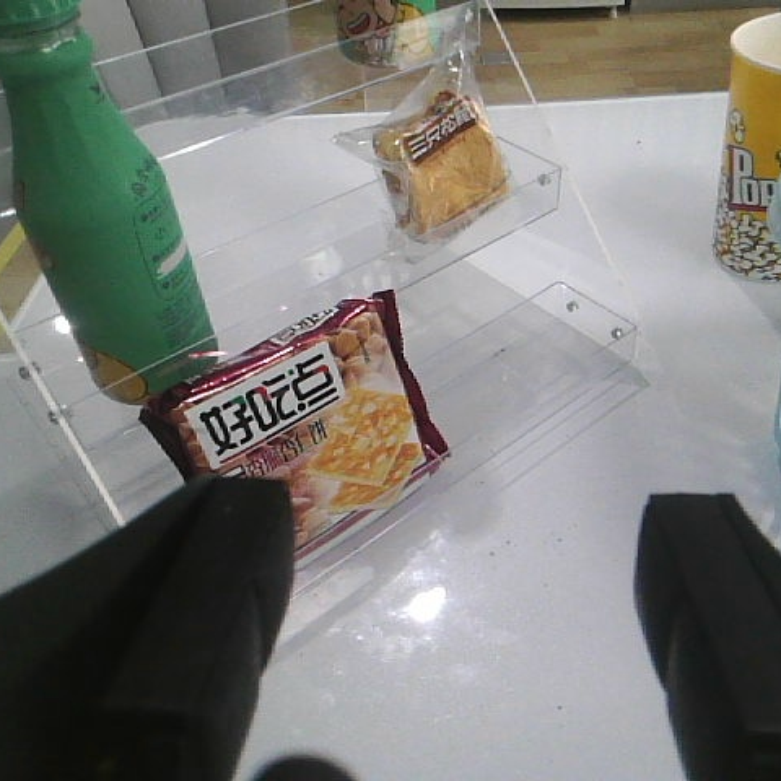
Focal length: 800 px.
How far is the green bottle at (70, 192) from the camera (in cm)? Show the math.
Physical size ≈ 6.2 cm
Edge pixels: (18, 216), (151, 155)
Size in pixels = √((151 − 18)² + (216 − 155)²) = 146 px
Depth = focal length × physical size / size in pixels = 800 × 6.2 / 146 = 34.0 cm
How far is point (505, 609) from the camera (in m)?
0.43
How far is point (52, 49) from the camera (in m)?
0.31
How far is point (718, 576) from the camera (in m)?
0.09
